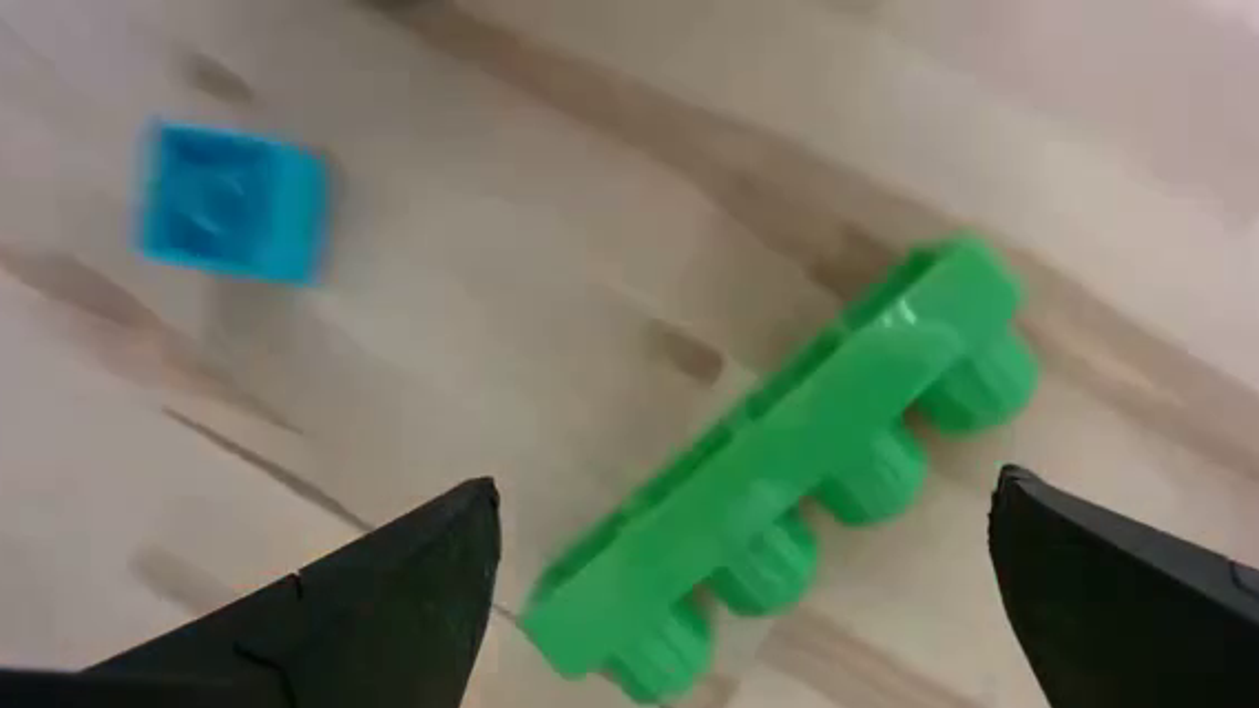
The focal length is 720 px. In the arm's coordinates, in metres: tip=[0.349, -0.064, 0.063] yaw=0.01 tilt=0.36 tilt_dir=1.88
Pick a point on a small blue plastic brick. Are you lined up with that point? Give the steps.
Small blue plastic brick: pixel (237, 186)
Spot straight below the gripper: (762, 474)
Gap right in the picture: about -0.124 m
Gap up in the picture: about 0.066 m
Picture right, in the arm's axes = (cos(yaw), sin(yaw)) = (cos(0.01), sin(0.01)) = (1.000, 0.010)
Picture up, in the arm's axes = (-sin(yaw), cos(yaw)) = (-0.010, 1.000)
Move = gap right * picture right + gap up * picture up = -0.124 * (1.000, 0.010) + 0.066 * (-0.010, 1.000) = (-0.125, 0.065) m
New position = tip + move = (0.349, -0.064) + (-0.125, 0.065) = (0.224, 0.001) m
Length of the move = sqrt((-0.125)^2 + 0.065^2) = 0.141 m
Lined up (within 0.02 m)? 0.141 >= 0.02, so no
